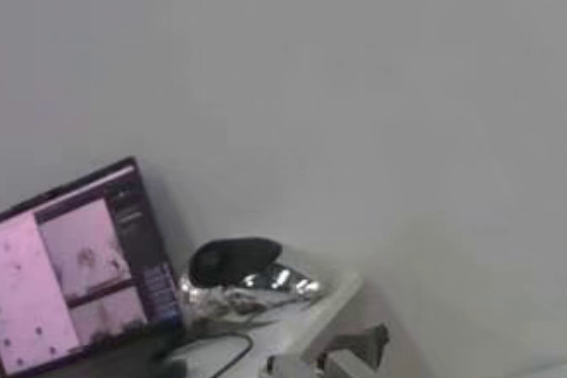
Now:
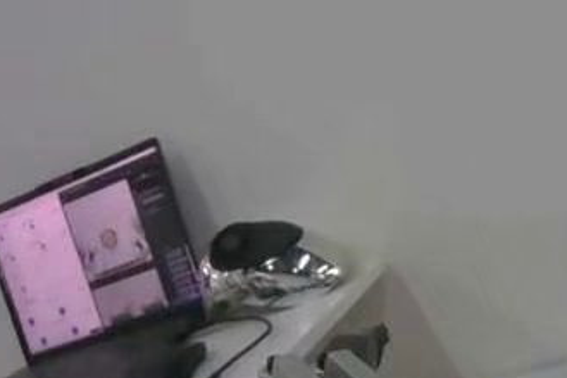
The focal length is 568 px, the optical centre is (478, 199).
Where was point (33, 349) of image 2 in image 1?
[9, 370]
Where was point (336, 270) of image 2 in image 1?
[315, 284]
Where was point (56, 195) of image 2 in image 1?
[31, 215]
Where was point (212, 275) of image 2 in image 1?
[192, 291]
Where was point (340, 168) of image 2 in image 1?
[318, 184]
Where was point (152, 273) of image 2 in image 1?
[130, 291]
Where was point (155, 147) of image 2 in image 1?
[133, 166]
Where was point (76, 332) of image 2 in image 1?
[54, 352]
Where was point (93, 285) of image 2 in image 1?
[71, 305]
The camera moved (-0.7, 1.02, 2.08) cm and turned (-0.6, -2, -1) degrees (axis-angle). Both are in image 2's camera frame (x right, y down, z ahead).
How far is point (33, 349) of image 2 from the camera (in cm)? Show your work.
In image 1: (9, 370)
Lens distortion: too large to triangulate
Depth by eye ≈ 86.1 cm
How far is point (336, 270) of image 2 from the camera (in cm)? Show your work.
In image 1: (315, 284)
Lens distortion: small
With the camera's turn undone = (315, 284) rotated by (0.6, 2, 1) degrees = (335, 275)
Parallax in y = 275 - 270 = 5 px, too small to triangulate
Depth by eye ≈ 70.1 cm
